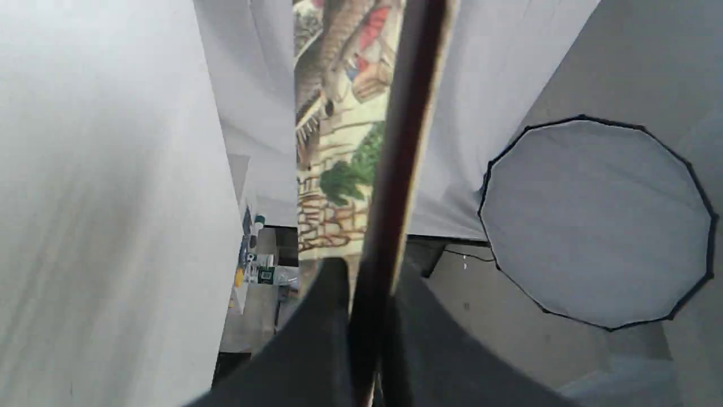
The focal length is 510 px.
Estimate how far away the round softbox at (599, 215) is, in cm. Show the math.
True span ≈ 79.3 cm
Opposite edges: (580, 320), (617, 123)
Span in pixels = √((617 − 580)² + (320 − 123)²) = 200 px
Depth = focal length × true span ÷ span in pixels = 510 × 79.3 ÷ 200 = 202.2 cm
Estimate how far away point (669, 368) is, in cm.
302.0
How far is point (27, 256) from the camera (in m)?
0.232
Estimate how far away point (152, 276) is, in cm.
40.0
